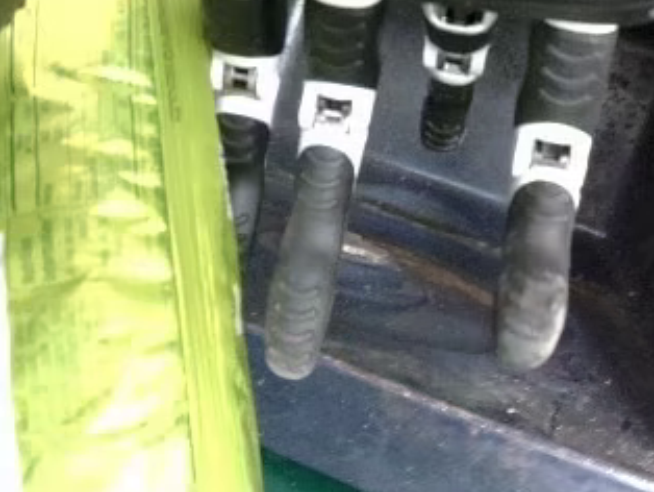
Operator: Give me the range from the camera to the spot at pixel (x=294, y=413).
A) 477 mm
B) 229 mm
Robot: B
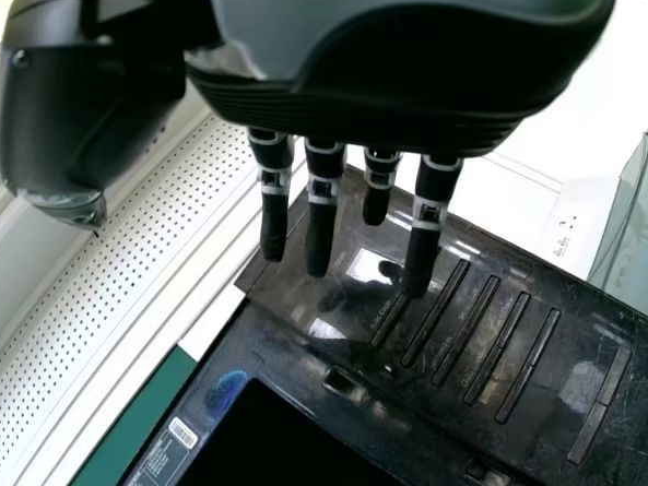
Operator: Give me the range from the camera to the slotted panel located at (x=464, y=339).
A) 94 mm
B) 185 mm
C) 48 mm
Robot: B
